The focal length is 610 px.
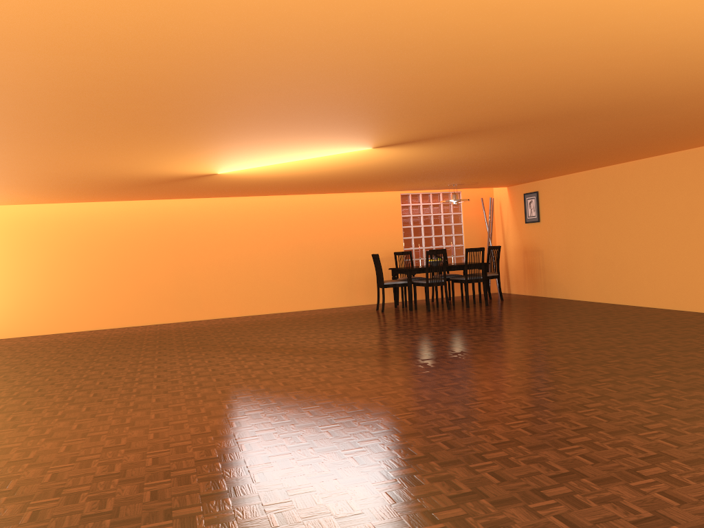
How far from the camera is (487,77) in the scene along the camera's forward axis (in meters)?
3.03

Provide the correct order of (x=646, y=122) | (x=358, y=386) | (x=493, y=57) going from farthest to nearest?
(x=646, y=122) > (x=358, y=386) > (x=493, y=57)

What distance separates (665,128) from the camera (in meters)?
4.93

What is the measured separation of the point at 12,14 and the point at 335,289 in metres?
7.58

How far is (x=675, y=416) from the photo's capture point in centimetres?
295

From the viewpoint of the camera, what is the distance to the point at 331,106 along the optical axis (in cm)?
343

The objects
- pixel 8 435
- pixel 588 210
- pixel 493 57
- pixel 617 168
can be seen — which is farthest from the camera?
pixel 588 210

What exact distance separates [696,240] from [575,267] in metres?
2.01

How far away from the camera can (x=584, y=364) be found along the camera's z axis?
4.22 m

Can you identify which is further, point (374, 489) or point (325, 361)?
point (325, 361)

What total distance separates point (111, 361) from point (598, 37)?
483 cm

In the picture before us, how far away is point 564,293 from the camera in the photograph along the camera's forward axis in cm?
855

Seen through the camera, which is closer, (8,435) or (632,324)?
(8,435)

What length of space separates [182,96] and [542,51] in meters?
1.71

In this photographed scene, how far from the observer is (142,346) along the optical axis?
652 cm

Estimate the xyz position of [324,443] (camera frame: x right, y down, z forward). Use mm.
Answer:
(-128, 845, 2867)

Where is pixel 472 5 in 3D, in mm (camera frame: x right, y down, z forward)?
(413, -885, 2086)

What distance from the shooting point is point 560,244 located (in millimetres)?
8556

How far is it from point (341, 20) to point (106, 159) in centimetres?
321

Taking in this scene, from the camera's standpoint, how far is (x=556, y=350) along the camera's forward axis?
479 centimetres

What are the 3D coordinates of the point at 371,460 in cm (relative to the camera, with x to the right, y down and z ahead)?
(8, 84, 260)

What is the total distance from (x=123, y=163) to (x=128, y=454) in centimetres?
282

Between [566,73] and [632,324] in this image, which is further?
[632,324]
